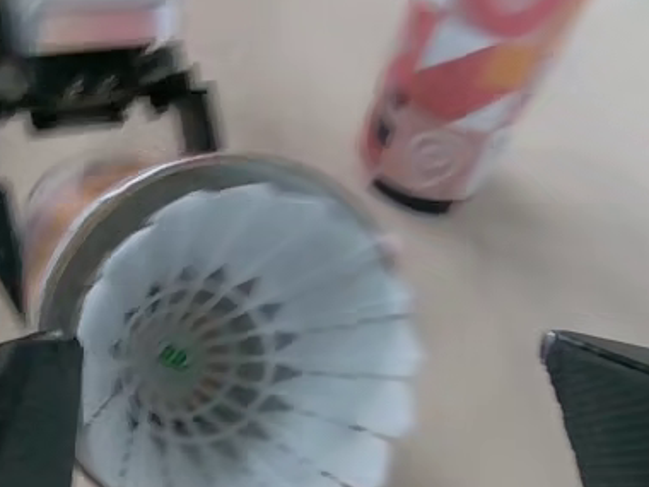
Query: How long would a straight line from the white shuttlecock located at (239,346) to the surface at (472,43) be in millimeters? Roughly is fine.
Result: 180 millimeters.
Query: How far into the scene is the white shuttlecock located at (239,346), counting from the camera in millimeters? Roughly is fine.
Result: 155 millimeters.
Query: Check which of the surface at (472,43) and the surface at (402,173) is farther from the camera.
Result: The surface at (402,173).
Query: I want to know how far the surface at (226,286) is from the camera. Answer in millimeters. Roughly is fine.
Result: 150 millimeters.
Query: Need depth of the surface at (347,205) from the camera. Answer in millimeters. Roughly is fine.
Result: 145 millimeters.
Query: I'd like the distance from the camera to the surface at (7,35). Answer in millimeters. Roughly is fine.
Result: 165 millimeters.
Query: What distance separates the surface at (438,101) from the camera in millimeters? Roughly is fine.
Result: 301 millimeters.
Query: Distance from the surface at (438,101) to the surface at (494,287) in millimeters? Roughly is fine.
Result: 87 millimeters.
